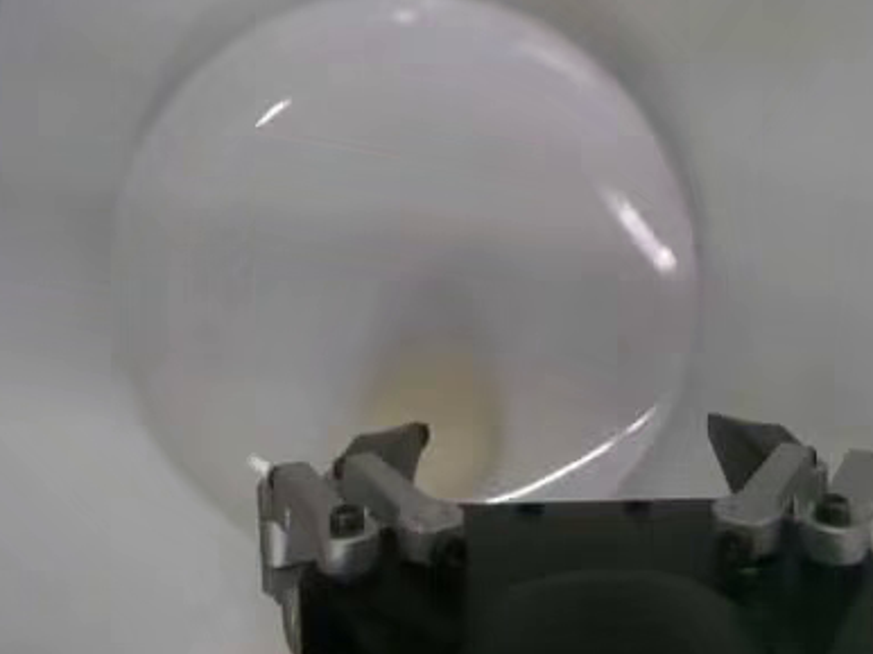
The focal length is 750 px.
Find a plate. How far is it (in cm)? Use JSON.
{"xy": [412, 188], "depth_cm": 42.3}
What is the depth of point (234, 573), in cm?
40.2
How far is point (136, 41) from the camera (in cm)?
40.5
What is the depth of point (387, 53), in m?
0.412
